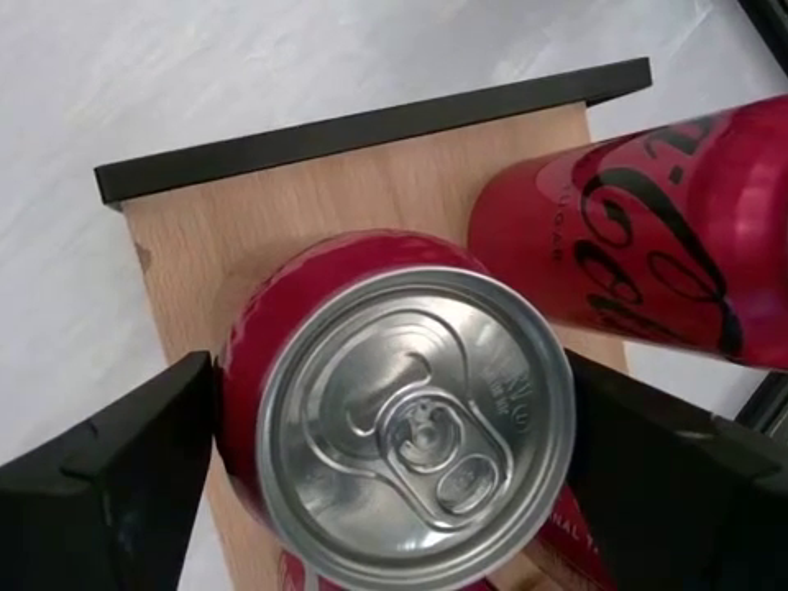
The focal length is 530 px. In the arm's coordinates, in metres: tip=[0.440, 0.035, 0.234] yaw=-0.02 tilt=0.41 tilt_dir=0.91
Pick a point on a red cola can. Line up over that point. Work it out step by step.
Red cola can: pixel (399, 421)
Where the gripper would land: (378, 385)
Gap right in the picture ≈ -0.006 m (measured parallel to the ground, though from here the point appears right of the landing spot)
Gap up in the picture ≈ 0.000 m
Picture right, in the arm's axes = (cos(yaw), sin(yaw)) = (cos(-0.02), sin(-0.02)) = (1.000, -0.020)
Picture up, in the arm's axes = (-sin(yaw), cos(yaw)) = (0.020, 1.000)
Move = gap right × picture right + gap up × picture up = -0.006 × (1.000, -0.020) + 0.000 × (0.020, 1.000) = (-0.006, 0.000) m
New position = tip + move = (0.440, 0.035) + (-0.006, 0.000) = (0.434, 0.035) m
Distance to move = √((-0.006)² + 0.000²) = 0.006 m
Lined up before moving (within 0.02 m)? 0.006 < 0.02, so yes
